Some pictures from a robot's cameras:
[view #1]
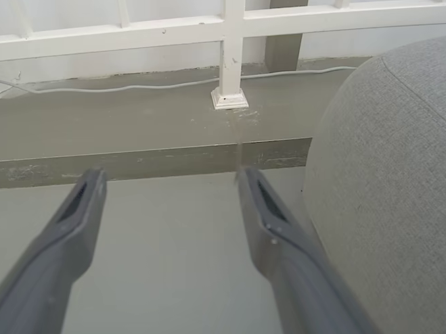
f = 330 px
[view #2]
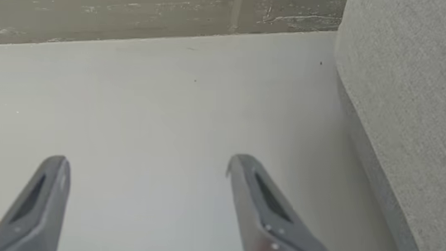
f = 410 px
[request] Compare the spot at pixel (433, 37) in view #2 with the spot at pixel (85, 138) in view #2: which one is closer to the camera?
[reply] the spot at pixel (433, 37) in view #2
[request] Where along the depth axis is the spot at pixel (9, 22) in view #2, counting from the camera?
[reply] 50.8 cm
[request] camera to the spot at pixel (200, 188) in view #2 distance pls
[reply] 42.5 cm
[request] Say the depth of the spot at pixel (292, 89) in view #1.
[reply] 80.6 cm
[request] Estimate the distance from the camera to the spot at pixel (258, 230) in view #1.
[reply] 9.0 cm
